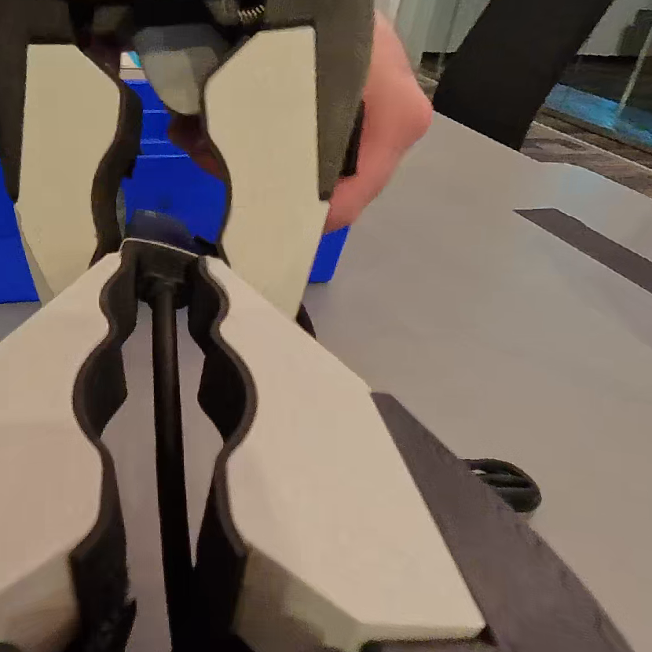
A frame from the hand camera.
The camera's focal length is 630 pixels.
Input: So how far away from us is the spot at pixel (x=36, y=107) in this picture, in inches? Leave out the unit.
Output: 5.8
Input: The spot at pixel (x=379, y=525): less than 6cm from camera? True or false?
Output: false
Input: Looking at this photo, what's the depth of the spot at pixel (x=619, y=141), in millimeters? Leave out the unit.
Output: 4124
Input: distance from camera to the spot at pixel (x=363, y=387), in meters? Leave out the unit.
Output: 0.100
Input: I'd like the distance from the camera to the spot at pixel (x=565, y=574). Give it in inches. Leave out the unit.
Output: 3.1
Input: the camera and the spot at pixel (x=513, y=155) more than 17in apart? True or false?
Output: true
